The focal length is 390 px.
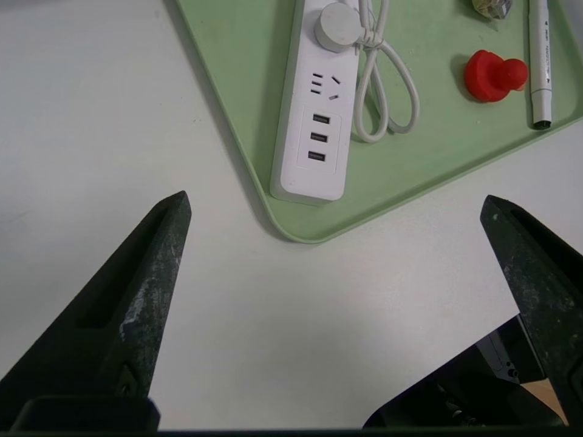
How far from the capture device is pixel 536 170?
0.38 metres

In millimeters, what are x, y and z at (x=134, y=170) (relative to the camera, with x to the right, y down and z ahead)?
(-108, -33, 274)

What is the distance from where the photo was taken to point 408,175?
33.2cm

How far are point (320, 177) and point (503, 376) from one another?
396mm

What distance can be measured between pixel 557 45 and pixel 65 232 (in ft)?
1.61

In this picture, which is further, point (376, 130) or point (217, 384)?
point (376, 130)

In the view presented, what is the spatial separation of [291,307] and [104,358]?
0.764 feet

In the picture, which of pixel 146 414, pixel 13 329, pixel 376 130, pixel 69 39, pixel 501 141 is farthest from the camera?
pixel 501 141

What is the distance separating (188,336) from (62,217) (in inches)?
4.49

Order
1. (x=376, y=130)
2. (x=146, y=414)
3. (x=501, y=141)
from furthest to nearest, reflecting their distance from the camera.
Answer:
(x=501, y=141) → (x=376, y=130) → (x=146, y=414)

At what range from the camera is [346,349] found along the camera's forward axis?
304 millimetres

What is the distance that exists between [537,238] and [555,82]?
1.303 ft

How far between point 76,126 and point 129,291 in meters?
0.23

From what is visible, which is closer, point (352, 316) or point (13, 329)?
point (13, 329)

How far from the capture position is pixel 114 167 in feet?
0.89

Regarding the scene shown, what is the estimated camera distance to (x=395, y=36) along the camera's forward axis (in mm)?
343

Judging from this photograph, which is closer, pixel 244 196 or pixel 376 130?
pixel 244 196

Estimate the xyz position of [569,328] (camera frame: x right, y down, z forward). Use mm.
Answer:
(59, 24, 80)

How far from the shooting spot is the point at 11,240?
249mm

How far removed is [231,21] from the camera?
0.30m

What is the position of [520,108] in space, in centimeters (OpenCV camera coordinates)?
(22.8, -10.9, 37.7)

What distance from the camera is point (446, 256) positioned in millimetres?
338

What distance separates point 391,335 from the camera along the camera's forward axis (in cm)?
31.6
